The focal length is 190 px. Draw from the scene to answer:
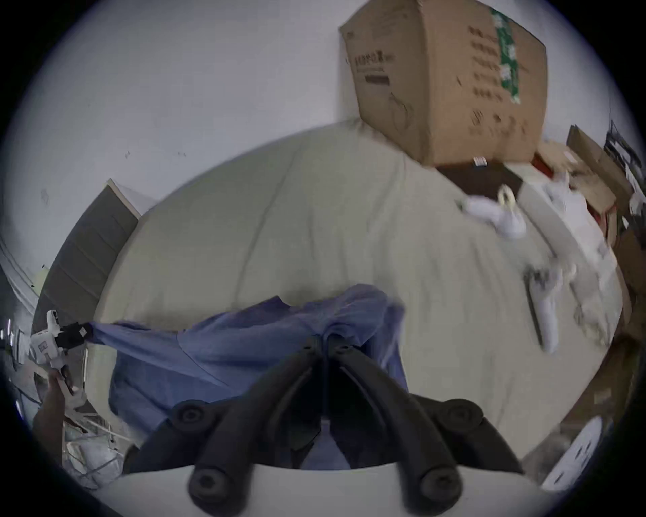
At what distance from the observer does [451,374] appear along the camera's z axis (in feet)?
0.518

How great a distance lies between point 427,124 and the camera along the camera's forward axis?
0.323m

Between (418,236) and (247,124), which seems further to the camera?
(247,124)

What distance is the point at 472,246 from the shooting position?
0.801ft

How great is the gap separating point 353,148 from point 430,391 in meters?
0.614

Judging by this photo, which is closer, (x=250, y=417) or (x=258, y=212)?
(x=250, y=417)

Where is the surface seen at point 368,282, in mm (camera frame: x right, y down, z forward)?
(62, 33, 254)

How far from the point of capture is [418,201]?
0.328 metres

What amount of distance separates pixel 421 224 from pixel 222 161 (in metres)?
1.003

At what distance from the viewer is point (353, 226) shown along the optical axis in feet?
1.058

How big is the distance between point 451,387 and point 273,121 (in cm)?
106.6

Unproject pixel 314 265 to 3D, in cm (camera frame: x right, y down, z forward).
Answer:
(-1.3, 1.0, 29.3)

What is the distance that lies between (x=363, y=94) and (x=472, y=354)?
0.910 metres

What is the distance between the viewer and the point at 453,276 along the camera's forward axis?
8.92 inches

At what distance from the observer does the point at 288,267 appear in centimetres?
30.0

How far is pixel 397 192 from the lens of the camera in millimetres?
355

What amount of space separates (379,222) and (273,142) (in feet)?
2.452

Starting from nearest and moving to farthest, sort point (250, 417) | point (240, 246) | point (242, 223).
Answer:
point (250, 417) → point (240, 246) → point (242, 223)

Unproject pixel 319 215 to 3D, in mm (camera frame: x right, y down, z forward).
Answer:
(-7, -84, 360)

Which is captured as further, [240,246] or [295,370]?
[240,246]

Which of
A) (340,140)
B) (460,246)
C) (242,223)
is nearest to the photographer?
(460,246)

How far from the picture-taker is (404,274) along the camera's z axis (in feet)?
0.816

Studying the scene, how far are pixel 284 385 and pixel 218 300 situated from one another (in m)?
0.286
